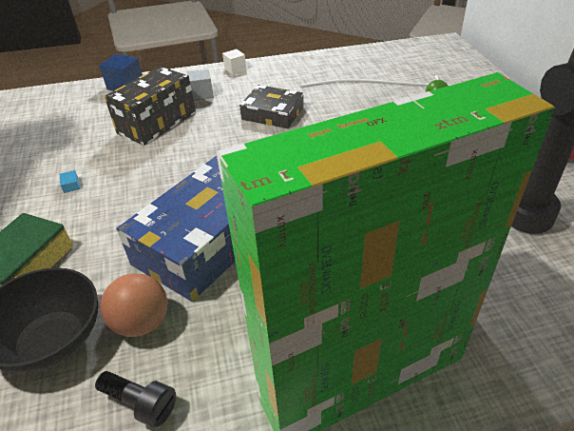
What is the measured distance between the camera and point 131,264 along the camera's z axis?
0.622 meters

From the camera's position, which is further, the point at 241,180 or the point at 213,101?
the point at 213,101

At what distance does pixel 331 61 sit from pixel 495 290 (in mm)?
623

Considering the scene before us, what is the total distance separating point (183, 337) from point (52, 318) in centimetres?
15.0

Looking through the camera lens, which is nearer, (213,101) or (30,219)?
(30,219)

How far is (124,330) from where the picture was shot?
0.514 metres

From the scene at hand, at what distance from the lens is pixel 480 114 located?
0.994 feet

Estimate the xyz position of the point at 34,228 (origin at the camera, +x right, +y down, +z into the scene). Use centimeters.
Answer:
(-30.5, 1.7, 62.7)

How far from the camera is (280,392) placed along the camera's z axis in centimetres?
37.8

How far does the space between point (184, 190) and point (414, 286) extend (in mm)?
351

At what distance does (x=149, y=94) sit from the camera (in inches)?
31.46

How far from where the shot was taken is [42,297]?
1.876ft

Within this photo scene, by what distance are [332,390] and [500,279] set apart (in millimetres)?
283

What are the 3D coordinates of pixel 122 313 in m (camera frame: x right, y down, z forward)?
(-0.163, 0.098, 0.505)

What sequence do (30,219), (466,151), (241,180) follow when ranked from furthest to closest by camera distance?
1. (30,219)
2. (466,151)
3. (241,180)

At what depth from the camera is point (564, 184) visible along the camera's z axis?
2.315 feet

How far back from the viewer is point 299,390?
390mm
